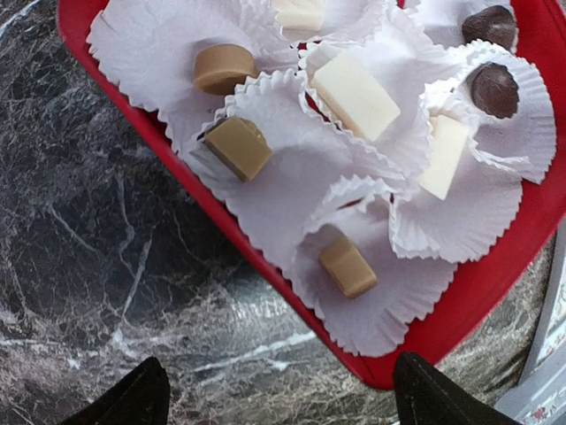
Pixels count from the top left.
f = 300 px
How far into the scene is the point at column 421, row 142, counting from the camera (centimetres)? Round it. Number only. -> 11
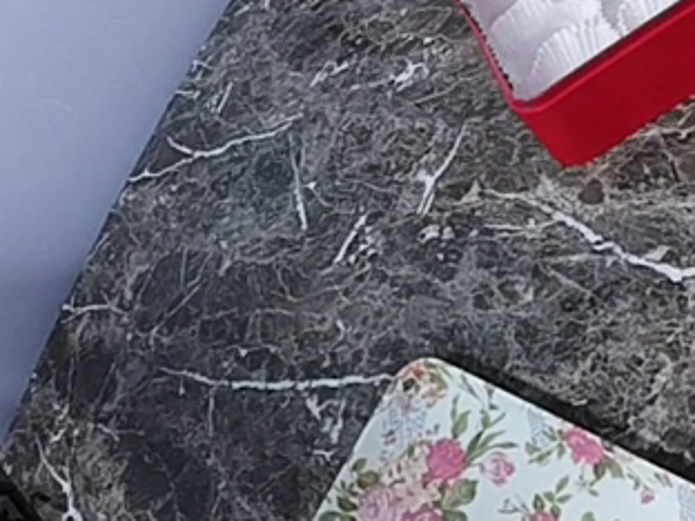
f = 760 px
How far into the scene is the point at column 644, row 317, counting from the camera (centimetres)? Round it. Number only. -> 35
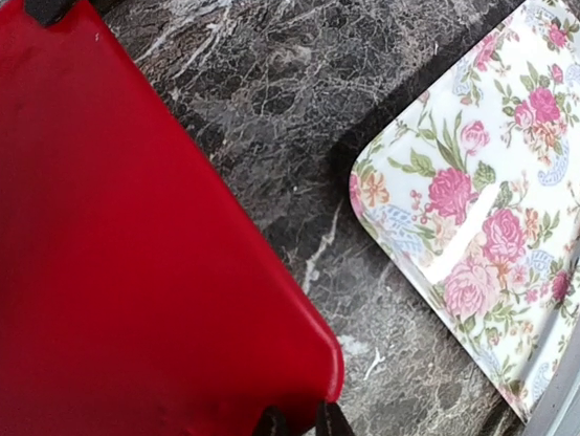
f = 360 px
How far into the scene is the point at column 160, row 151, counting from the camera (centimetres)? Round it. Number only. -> 9
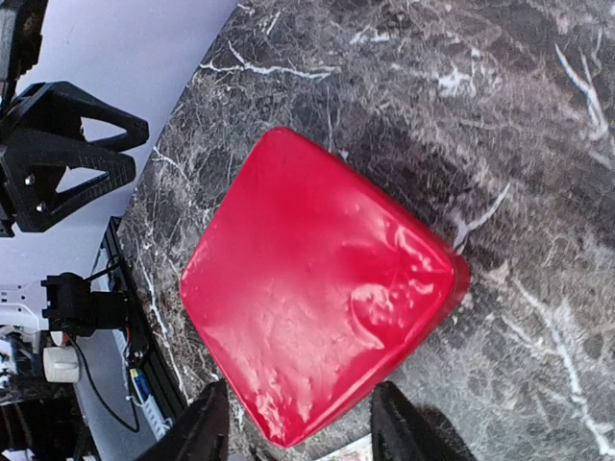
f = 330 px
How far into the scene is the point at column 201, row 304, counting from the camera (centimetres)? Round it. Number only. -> 27
